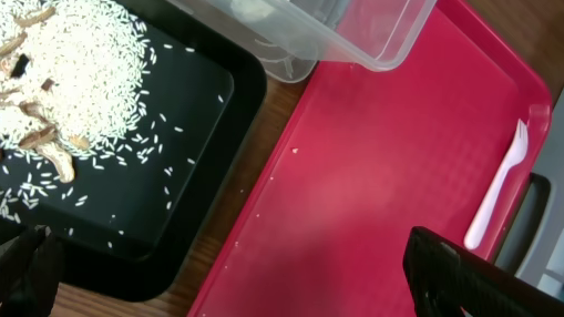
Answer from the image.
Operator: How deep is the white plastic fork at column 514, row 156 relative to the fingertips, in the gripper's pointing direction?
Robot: 27.1 cm.
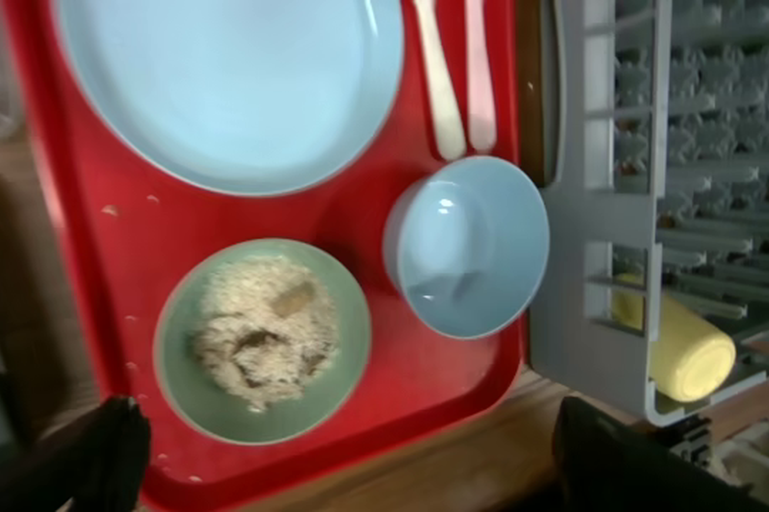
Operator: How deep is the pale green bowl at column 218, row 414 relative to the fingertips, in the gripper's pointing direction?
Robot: 12.6 cm.
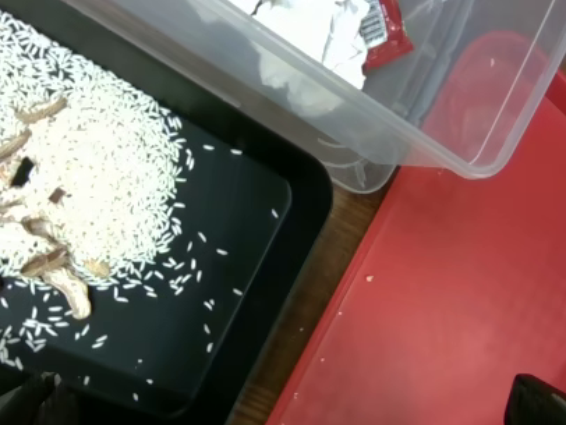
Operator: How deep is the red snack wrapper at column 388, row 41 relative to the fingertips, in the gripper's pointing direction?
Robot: 24.3 cm.
